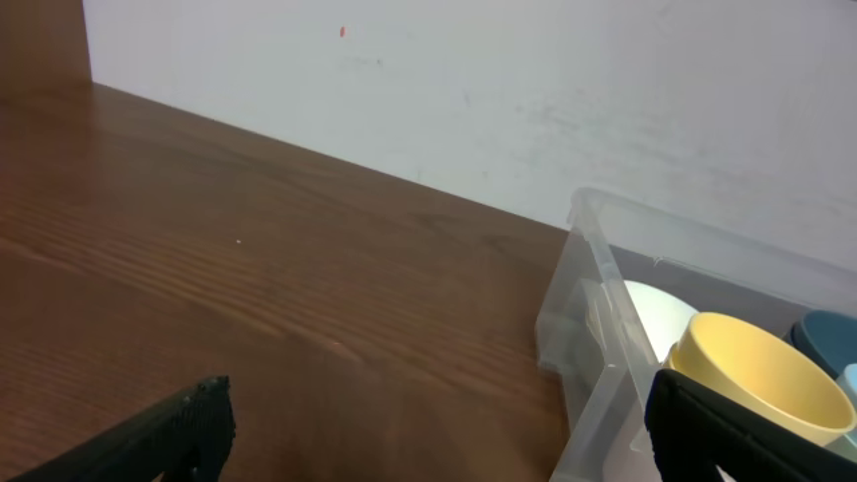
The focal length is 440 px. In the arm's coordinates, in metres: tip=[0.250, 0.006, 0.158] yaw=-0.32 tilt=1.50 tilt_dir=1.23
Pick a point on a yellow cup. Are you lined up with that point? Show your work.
Yellow cup: at (730, 355)
Where the gripper would land if lowered straight down: below the picture
Error right in the picture ≈ 0.181 m
Error up in the picture ≈ 0.103 m
Picture right, in the arm's axes = (cos(yaw), sin(yaw)) = (cos(-0.32), sin(-0.32)) = (0.949, -0.315)
Picture up, in the arm's axes = (-sin(yaw), cos(yaw)) = (0.315, 0.949)
Move = error right * picture right + error up * picture up = 0.181 * (0.949, -0.315) + 0.103 * (0.315, 0.949) = (0.204, 0.041) m
Goal = tip + move = (0.250, 0.006) + (0.204, 0.041) = (0.454, 0.047) m
Length of the move = sqrt(0.204^2 + 0.041^2) = 0.208 m
Lined up (within 0.02 m)? 0.208 >= 0.02, so no
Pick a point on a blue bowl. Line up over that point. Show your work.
Blue bowl: at (825, 330)
Where the gripper would land if lowered straight down: below the picture
Error right in the picture ≈ 0.361 m
Error up in the picture ≈ 0.205 m
Picture right, in the arm's axes = (cos(yaw), sin(yaw)) = (cos(-0.32), sin(-0.32)) = (0.949, -0.315)
Picture up, in the arm's axes = (-sin(yaw), cos(yaw)) = (0.315, 0.949)
Move = error right * picture right + error up * picture up = 0.361 * (0.949, -0.315) + 0.205 * (0.315, 0.949) = (0.407, 0.081) m
Goal = tip + move = (0.250, 0.006) + (0.407, 0.081) = (0.657, 0.087) m
Length of the move = sqrt(0.407^2 + 0.081^2) = 0.415 m
Lined up already (within 0.02 m)? 0.415 >= 0.02, so no
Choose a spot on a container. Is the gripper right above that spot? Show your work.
Container: at (739, 279)
Where the gripper would land if lowered straight down: below the picture
Error right in the picture ≈ 0.314 m
Error up in the picture ≈ 0.257 m
Picture right, in the arm's axes = (cos(yaw), sin(yaw)) = (cos(-0.32), sin(-0.32)) = (0.949, -0.315)
Picture up, in the arm's axes = (-sin(yaw), cos(yaw)) = (0.315, 0.949)
Move = error right * picture right + error up * picture up = 0.314 * (0.949, -0.315) + 0.257 * (0.315, 0.949) = (0.379, 0.145) m
Goal = tip + move = (0.250, 0.006) + (0.379, 0.145) = (0.629, 0.151) m
Length of the move = sqrt(0.379^2 + 0.145^2) = 0.406 m
Lined up (within 0.02 m)? 0.406 >= 0.02, so no
